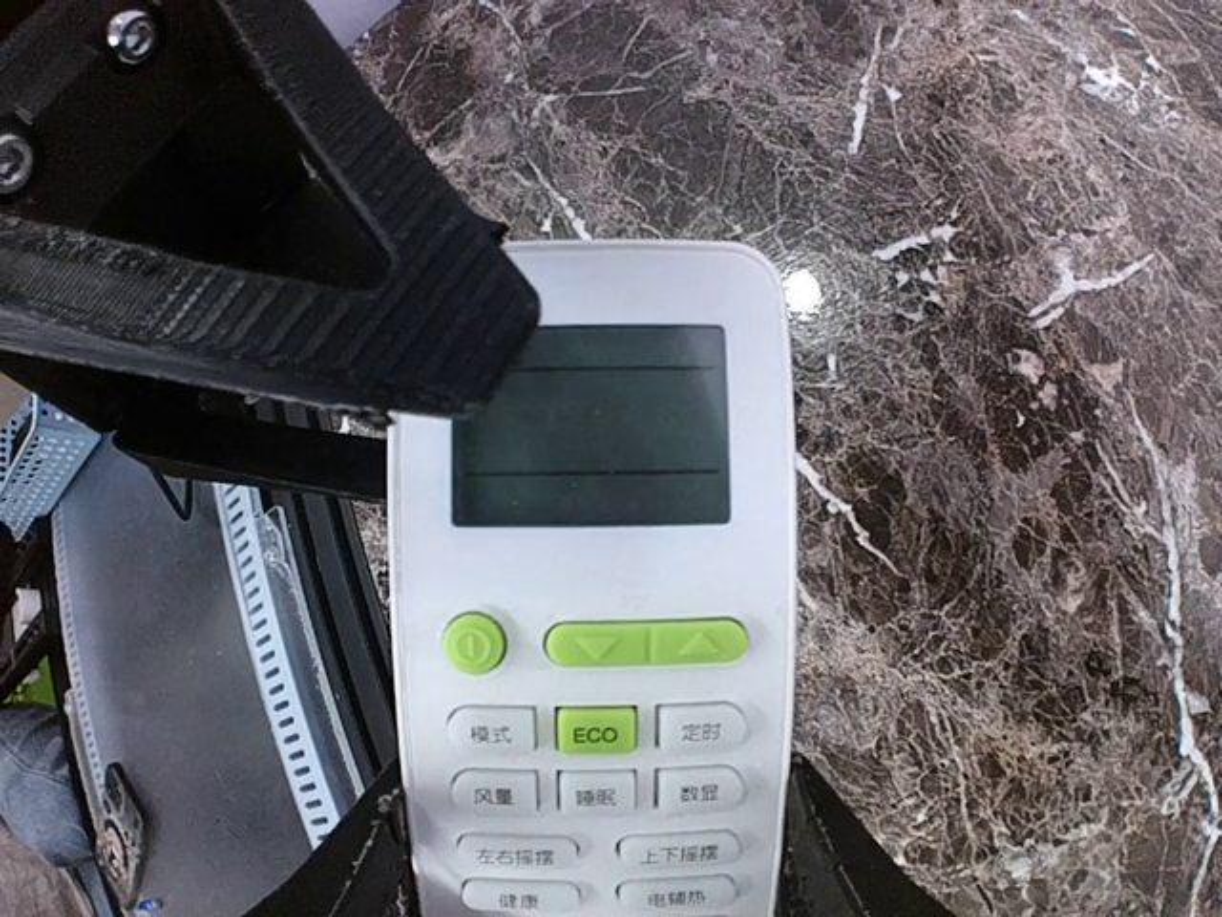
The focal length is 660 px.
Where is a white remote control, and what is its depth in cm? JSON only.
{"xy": [596, 530], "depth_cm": 8.1}
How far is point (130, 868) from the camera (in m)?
0.427
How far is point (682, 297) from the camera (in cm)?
8.3
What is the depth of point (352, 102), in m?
0.061
